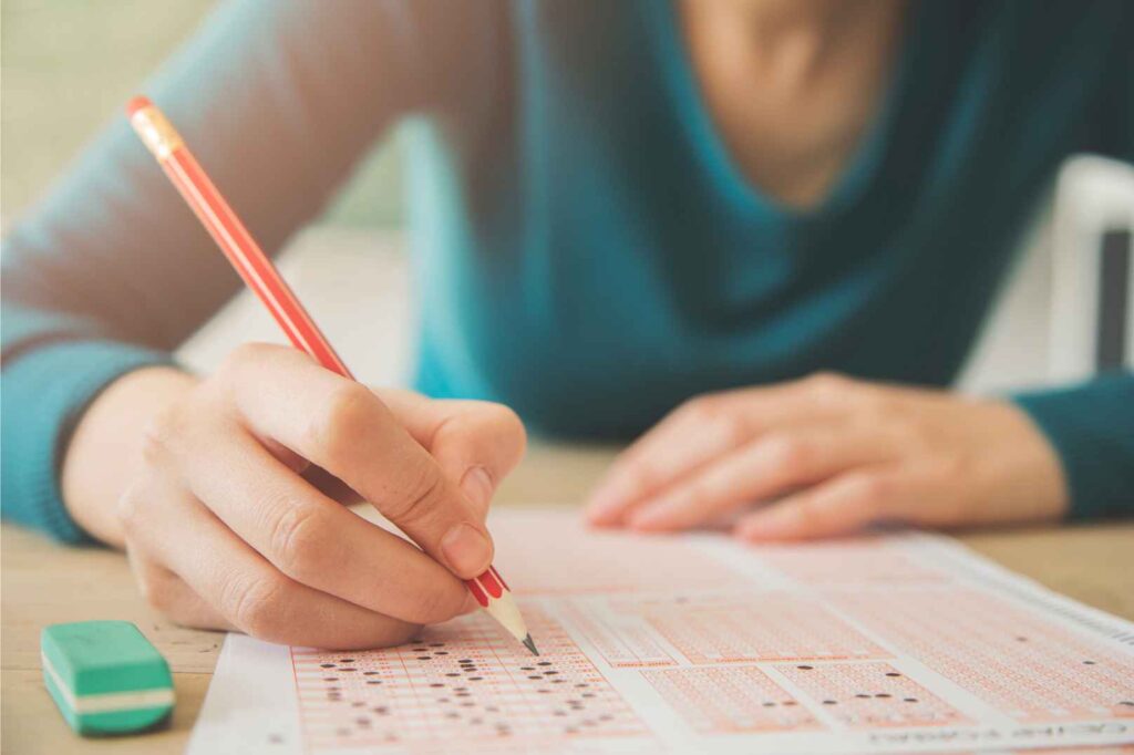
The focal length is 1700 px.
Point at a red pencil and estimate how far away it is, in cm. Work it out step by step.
Location: (276, 296)
Opposite edges: (131, 101), (534, 650)
Span in the image = sqrt((534 - 131)**2 + (650 - 101)**2) = 681 px
Physical span ~ 19.3 cm
Depth = focal length * physical span / span in the image = 1700 * 19.3 / 681 = 48.2 cm
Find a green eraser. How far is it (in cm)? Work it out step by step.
Location: (105, 676)
Opposite edges: (40, 640), (168, 712)
Span in the image = sqrt((168 - 40)**2 + (712 - 640)**2) = 147 px
Physical span ~ 3.5 cm
Depth = focal length * physical span / span in the image = 1700 * 3.5 / 147 = 40.5 cm
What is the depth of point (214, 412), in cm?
46.5
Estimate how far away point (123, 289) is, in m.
0.68
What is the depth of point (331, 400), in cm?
43.1
